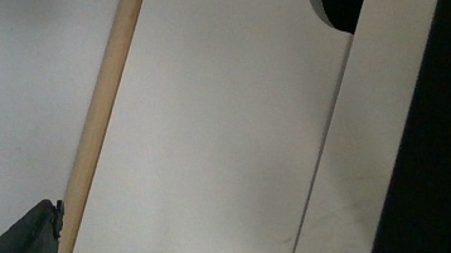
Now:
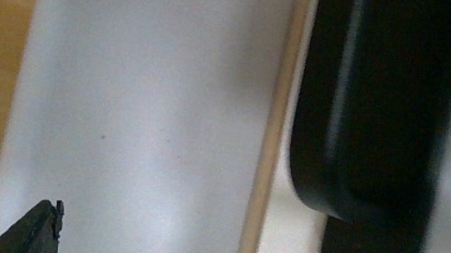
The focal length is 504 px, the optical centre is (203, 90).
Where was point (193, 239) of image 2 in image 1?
out of view
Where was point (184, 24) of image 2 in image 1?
out of view
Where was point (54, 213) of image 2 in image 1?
on the gripper
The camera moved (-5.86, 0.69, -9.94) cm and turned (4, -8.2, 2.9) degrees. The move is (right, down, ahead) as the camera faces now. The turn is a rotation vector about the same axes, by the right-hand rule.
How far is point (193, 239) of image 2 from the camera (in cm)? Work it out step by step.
In image 1: out of view, so can't triangulate
Estimated depth ≈ 30.1 cm
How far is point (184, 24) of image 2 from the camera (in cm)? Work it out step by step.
In image 1: out of view, so can't triangulate
Estimated depth ≈ 28.4 cm
